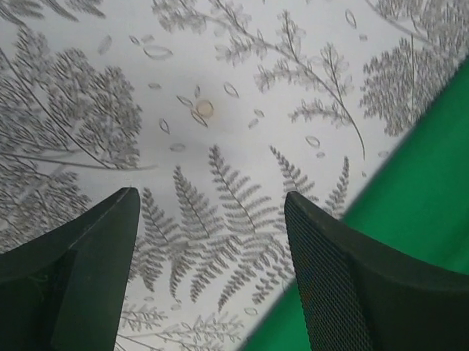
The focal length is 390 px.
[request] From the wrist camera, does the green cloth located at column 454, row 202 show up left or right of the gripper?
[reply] right
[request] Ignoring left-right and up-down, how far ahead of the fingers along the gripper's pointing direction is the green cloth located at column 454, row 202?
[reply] 4.1 cm
